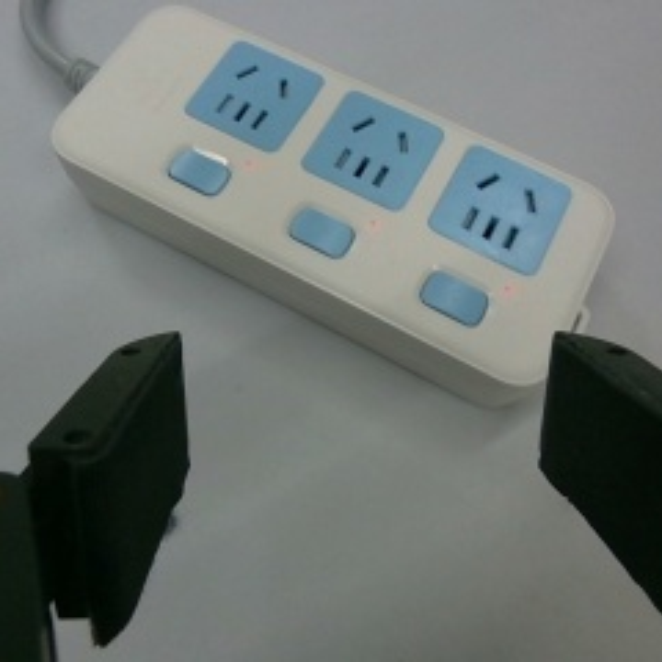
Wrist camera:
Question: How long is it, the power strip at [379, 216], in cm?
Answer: 16.3

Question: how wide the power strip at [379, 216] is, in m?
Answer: 0.072

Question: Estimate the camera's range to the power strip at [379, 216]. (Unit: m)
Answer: 0.173

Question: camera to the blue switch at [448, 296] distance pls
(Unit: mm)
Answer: 165

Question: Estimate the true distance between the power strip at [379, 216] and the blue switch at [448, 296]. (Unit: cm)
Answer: 3.1

